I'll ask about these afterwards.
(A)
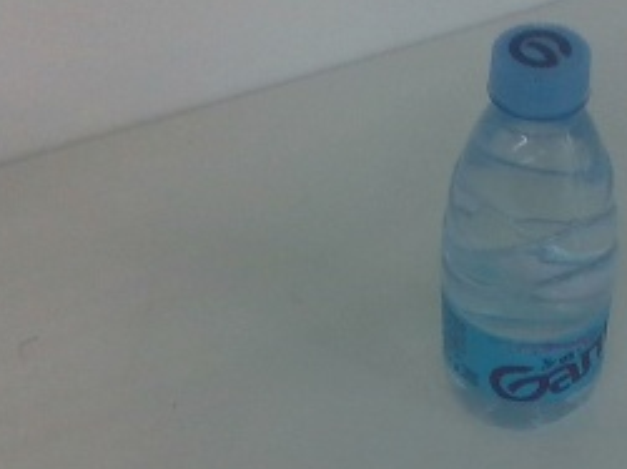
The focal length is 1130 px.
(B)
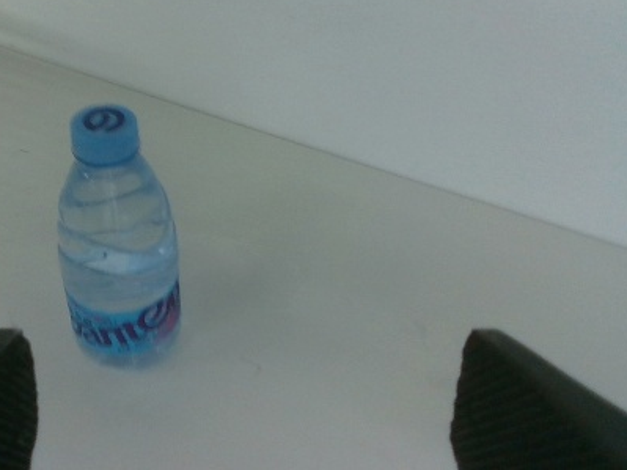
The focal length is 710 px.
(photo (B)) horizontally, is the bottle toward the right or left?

left

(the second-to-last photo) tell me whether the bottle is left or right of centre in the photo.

right

